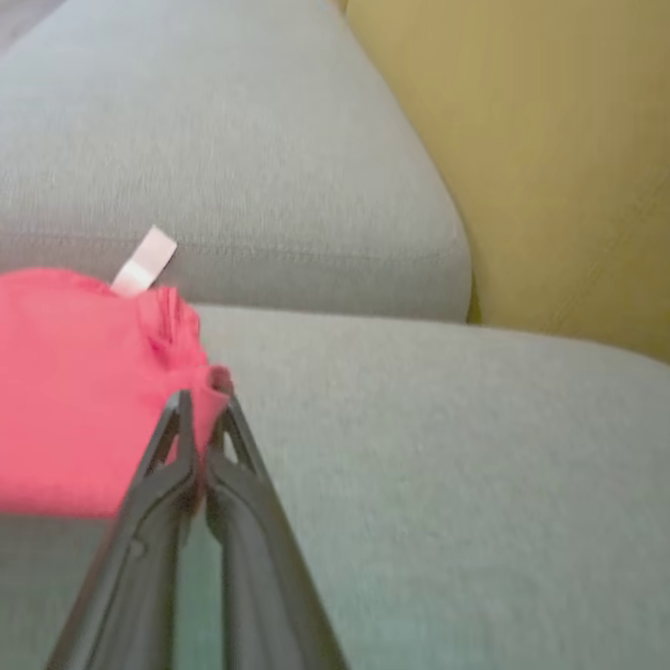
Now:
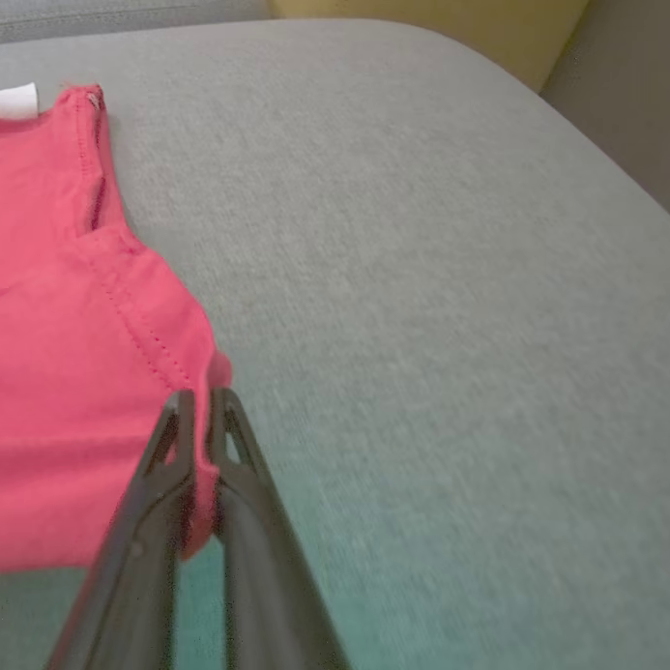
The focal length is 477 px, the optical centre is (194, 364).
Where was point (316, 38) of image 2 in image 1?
[597, 429]
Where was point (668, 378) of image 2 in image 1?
out of view
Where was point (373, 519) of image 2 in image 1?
out of view
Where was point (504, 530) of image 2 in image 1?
out of view
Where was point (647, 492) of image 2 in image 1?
out of view
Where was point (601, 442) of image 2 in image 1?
out of view
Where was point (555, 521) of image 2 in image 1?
out of view
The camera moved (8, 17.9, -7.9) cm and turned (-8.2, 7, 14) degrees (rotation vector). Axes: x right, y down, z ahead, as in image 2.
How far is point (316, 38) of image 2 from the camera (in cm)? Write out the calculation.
In image 1: (597, 429)
Lens distortion: too large to triangulate
Depth ≈ 32.4 cm
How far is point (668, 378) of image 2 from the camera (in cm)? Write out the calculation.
In image 1: out of view, so can't triangulate
Depth ≈ 16.6 cm
